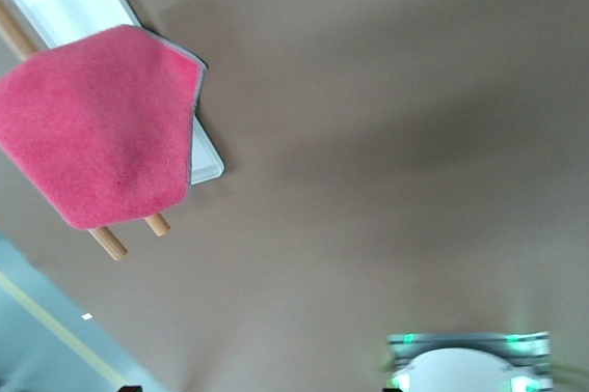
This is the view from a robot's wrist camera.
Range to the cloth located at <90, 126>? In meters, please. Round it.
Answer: 0.32 m, roughly.
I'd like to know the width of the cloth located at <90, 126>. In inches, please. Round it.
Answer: 7 in
